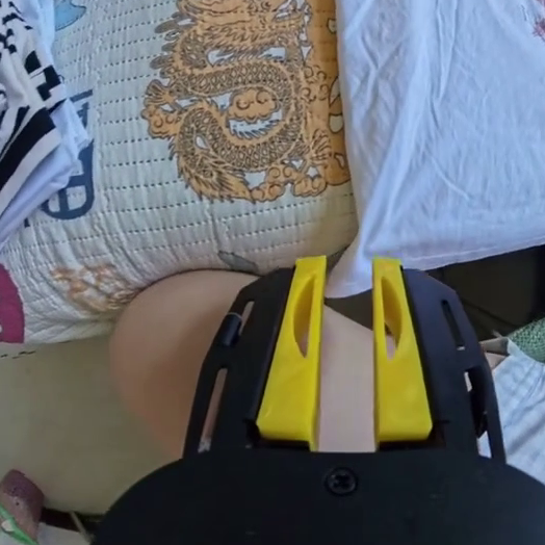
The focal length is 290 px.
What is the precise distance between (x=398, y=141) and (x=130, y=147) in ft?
0.677

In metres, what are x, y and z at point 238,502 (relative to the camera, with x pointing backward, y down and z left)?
(-0.048, 0.044, 0.009)

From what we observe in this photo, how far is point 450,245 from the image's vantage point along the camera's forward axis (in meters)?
0.255

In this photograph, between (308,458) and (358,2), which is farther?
(358,2)

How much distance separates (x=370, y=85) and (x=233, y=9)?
128 mm

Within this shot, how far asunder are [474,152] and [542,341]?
30.1 cm

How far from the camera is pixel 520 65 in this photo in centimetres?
19.1

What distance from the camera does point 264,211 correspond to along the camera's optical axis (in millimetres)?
220

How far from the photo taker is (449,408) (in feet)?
0.190

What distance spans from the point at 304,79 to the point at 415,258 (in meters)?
0.190

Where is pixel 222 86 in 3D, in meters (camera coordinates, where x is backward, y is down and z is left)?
(-0.189, -0.132, 0.044)

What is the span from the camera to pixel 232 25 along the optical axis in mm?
178

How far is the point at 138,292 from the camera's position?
0.838 ft

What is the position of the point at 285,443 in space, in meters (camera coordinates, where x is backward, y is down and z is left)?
(-0.065, 0.042, -0.001)

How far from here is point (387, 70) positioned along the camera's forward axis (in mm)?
189

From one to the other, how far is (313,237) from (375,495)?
207 mm

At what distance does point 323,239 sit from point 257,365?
0.573 feet

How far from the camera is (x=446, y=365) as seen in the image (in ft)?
0.220

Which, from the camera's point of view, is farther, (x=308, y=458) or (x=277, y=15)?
(x=277, y=15)

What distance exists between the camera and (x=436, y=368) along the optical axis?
0.067 m

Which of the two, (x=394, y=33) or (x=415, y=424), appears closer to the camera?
(x=415, y=424)
